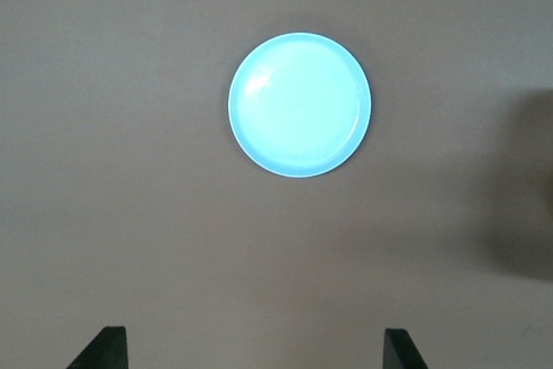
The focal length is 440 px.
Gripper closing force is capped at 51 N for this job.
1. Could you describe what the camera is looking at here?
A round, light blue plate lies on a plain grey-brown surface. Two dark gripper tips poke in at the bottom edge, and a soft shadow falls on the right side.
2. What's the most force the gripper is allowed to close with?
The gripper may close with at most 51 N.
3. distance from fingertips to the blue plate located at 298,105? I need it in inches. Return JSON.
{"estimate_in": 17.7}
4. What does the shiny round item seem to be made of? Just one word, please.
Plastic
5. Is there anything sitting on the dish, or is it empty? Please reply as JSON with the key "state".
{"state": "empty"}
